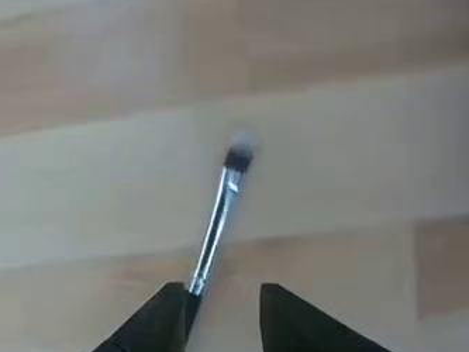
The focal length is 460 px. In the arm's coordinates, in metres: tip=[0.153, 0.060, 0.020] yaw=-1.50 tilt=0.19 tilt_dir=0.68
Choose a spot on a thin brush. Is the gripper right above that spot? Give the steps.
Thin brush: at (217, 224)
Going straight down, the gripper lands at: (224, 248)
Error right in the image ≈ -0.002 m
Error up in the image ≈ 0.008 m
Image right, in the arm's axes = (cos(yaw), sin(yaw)) = (cos(-1.50), sin(-1.50)) = (0.071, -0.997)
Image up, in the arm's axes = (-sin(yaw), cos(yaw)) = (0.997, 0.071)
Move = error right × image right + error up × image up = -0.002 × (0.071, -0.997) + 0.008 × (0.997, 0.071) = (0.008, 0.003) m
Target = tip + move = (0.153, 0.060) + (0.008, 0.003) = (0.161, 0.063) m
Distance to move = √(0.008² + 0.003²) = 0.009 m
Lined up (within 0.02 m)? 0.009 < 0.02, so yes
